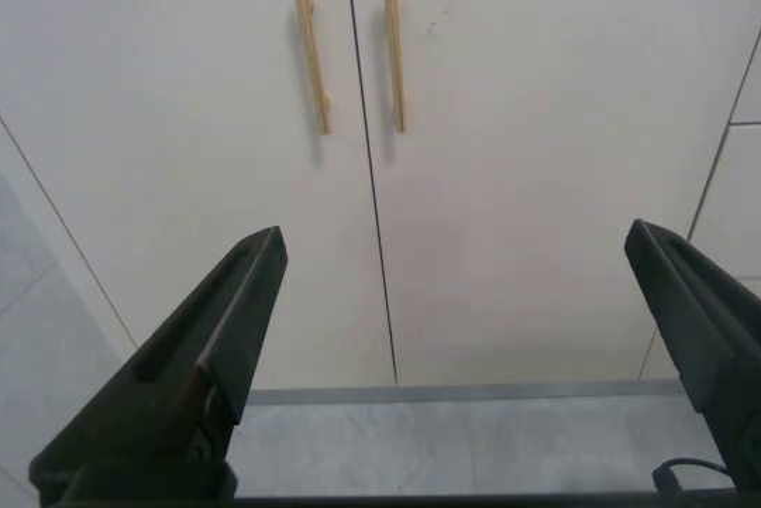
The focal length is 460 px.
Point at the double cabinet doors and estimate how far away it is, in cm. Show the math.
Pixel: (540, 168)
Endpoints: (47, 194), (701, 194)
Apparent size = 701 − 47 = 654 px
Real size ≈ 78.5 cm
Depth = focal length × real size ÷ apparent size = 460 × 78.5 ÷ 654 = 55.2 cm
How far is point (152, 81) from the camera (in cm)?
46.5
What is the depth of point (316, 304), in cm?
64.8
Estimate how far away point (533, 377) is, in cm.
74.9
